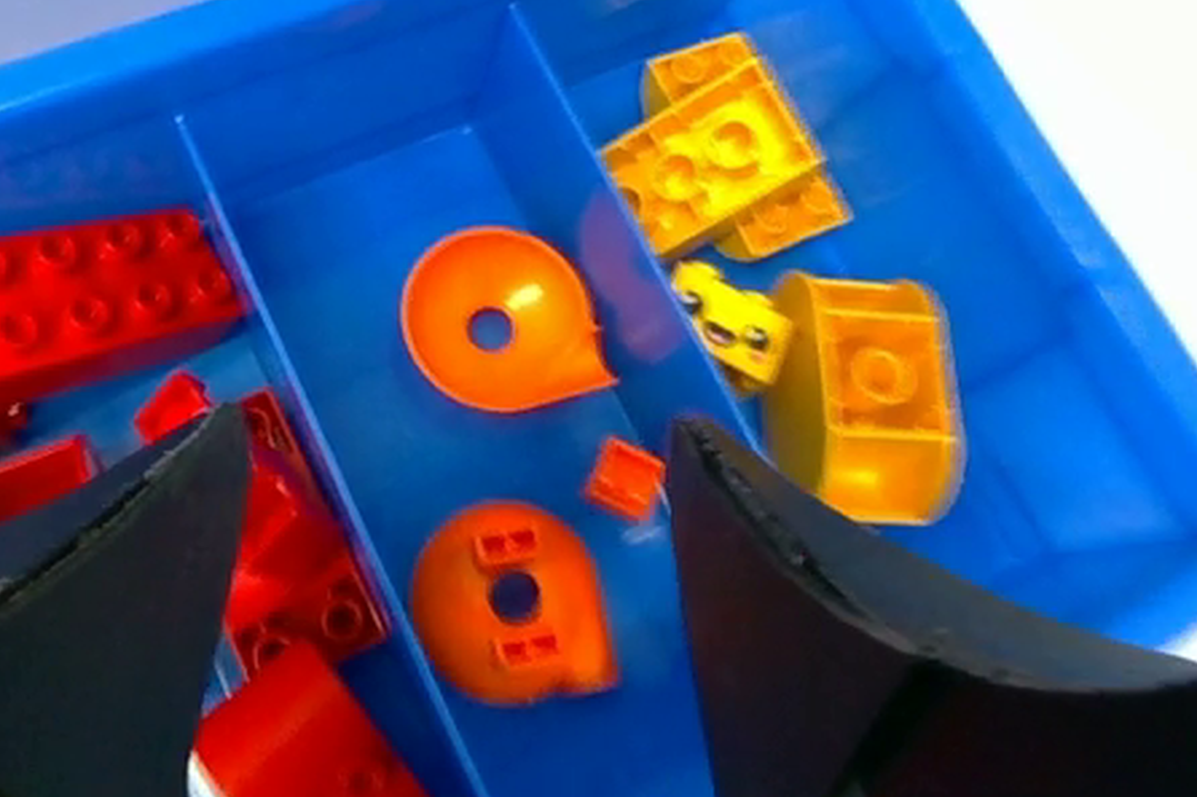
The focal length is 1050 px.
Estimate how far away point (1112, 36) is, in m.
0.361
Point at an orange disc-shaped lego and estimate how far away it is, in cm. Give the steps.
Pixel: (508, 615)
Opposite edges: (483, 503), (528, 702)
Apparent size = √((528 − 483)² + (702 − 503)²) = 204 px
Physical size ≈ 4.8 cm
Depth = focal length × physical size ÷ apparent size = 1050 × 4.8 ÷ 204 = 24.7 cm
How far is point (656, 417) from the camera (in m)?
0.265
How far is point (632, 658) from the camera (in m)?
0.263
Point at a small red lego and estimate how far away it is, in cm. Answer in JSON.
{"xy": [318, 784], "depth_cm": 21.1}
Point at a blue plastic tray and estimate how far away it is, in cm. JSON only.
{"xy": [371, 105], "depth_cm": 26.4}
